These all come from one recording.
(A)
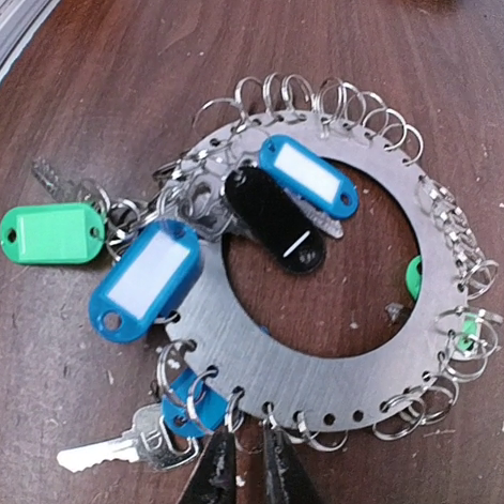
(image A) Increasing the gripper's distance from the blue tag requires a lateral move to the right.
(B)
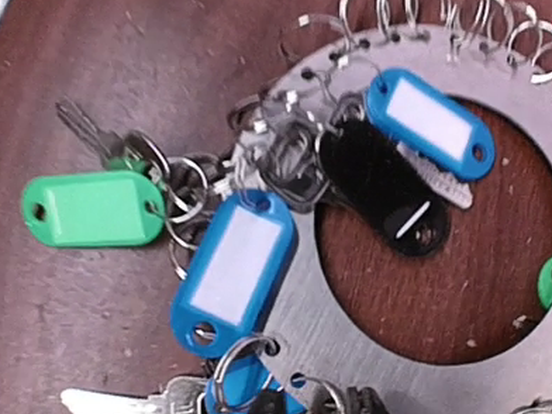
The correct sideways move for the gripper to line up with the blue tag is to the right.
